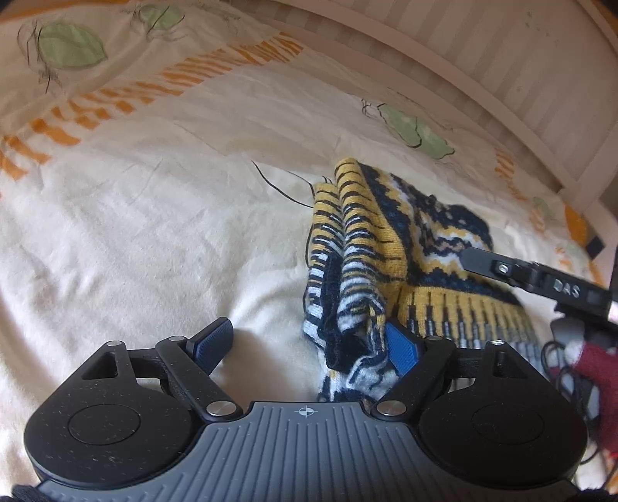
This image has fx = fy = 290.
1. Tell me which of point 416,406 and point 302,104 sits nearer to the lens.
point 416,406
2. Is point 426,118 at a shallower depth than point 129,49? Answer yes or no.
no
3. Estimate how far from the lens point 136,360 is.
81 mm
